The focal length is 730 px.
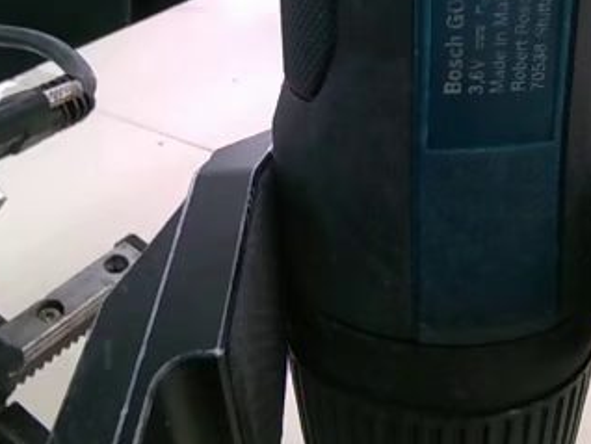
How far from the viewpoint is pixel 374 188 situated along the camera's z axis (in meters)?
0.071

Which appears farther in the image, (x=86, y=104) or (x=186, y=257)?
(x=86, y=104)

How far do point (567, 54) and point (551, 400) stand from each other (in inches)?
1.50

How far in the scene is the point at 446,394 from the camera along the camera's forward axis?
78 millimetres

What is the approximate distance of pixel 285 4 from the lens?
0.071 meters

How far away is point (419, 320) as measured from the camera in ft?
0.248

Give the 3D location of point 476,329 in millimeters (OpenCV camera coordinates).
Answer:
(19, 11, 75)

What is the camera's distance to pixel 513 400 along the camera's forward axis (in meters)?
0.078

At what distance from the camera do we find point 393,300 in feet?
0.248

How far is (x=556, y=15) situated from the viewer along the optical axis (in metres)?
0.062

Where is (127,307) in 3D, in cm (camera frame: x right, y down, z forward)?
(-1.4, 0.7, 6.7)

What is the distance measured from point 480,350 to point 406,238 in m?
0.015

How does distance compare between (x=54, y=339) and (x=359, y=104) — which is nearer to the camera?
(x=359, y=104)

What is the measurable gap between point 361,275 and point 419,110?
1.9 centimetres

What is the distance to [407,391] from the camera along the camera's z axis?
0.260 feet

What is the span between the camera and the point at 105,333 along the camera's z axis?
65 mm

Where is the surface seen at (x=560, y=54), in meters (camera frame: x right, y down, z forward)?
(0.024, -0.015, 0.064)

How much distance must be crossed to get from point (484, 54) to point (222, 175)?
32mm

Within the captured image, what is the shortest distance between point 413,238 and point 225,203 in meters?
0.019

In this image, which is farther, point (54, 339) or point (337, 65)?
point (54, 339)

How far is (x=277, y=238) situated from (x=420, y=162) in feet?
0.072
